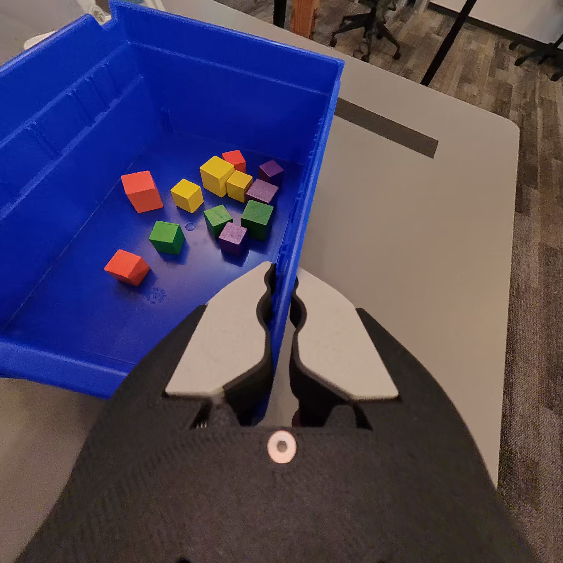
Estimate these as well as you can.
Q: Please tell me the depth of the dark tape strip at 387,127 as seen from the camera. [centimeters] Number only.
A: 35
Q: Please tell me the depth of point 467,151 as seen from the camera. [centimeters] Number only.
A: 35
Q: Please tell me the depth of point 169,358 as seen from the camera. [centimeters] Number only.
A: 7
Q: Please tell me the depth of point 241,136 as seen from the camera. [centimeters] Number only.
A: 28
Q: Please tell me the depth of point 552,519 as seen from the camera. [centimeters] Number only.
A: 85
